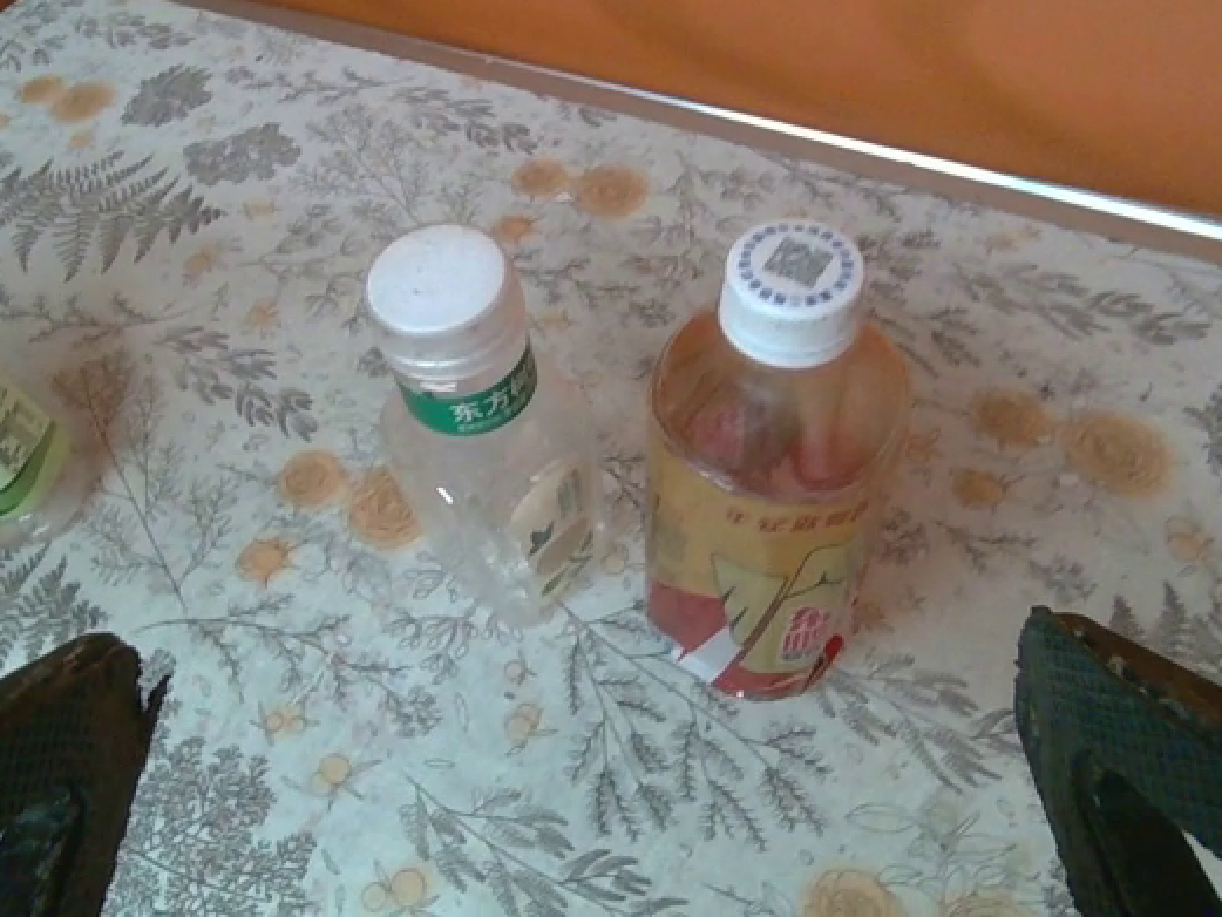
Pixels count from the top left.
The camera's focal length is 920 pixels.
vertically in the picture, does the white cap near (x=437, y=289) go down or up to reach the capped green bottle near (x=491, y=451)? down
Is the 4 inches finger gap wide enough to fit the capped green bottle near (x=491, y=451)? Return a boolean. true
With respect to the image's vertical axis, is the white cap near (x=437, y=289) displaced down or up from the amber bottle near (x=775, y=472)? up
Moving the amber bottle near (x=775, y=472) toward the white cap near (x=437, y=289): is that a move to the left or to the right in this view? left
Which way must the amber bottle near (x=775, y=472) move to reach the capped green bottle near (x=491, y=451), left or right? left
